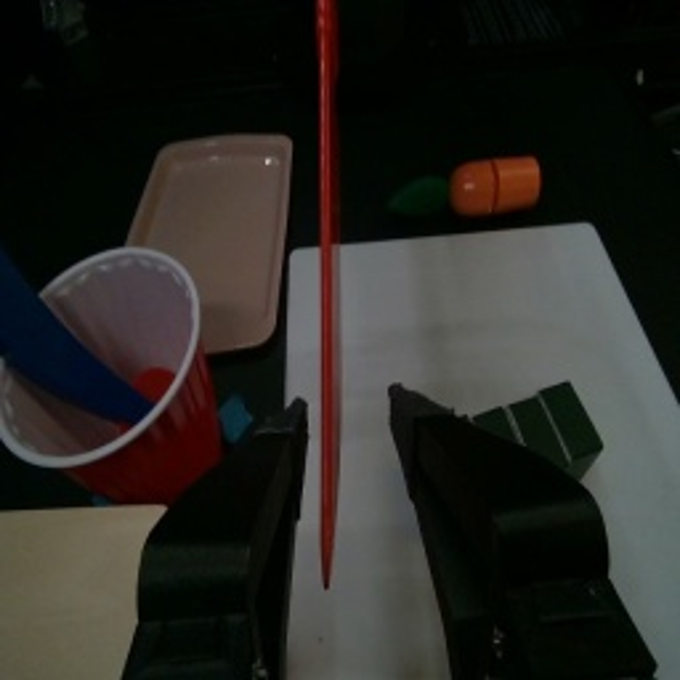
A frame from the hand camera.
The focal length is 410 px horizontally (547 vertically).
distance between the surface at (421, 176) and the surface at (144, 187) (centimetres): 31.4
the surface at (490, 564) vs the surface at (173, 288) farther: surface at (173, 288)
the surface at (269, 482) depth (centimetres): 8.9
